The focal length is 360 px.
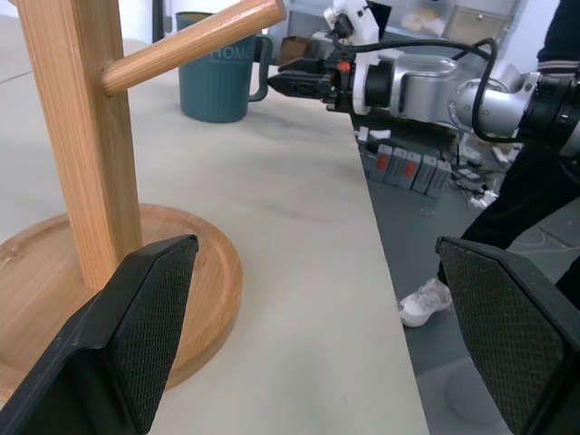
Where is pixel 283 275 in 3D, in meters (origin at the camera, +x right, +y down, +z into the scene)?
(-0.004, 0.036, 0.226)

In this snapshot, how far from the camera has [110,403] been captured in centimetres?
6.0

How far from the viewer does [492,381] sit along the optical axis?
0.08m

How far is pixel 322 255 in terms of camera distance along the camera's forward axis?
9.82 inches

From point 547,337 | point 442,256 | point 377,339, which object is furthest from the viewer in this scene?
point 377,339

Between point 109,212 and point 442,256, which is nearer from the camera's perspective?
point 442,256

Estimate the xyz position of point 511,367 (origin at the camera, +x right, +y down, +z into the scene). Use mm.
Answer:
(43, 29, 69)

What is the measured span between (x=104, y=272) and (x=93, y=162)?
59mm

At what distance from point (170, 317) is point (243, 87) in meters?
0.36

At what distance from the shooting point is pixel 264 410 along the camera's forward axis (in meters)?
0.15

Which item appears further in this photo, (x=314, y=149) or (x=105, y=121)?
(x=314, y=149)

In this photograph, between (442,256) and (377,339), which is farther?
(377,339)

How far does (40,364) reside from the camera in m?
0.06

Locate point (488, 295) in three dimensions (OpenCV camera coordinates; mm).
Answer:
(43, 17, 77)

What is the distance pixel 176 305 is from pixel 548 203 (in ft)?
3.60

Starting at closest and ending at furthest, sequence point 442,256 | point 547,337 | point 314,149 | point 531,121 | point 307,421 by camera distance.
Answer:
1. point 547,337
2. point 442,256
3. point 307,421
4. point 531,121
5. point 314,149

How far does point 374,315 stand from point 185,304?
0.15 m

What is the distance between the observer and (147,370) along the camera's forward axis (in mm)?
69

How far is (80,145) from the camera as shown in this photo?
127mm

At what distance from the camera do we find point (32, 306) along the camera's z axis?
16.3cm

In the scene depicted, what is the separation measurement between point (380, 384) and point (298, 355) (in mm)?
42

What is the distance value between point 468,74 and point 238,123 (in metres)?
0.24

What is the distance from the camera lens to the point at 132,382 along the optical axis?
6.3 centimetres
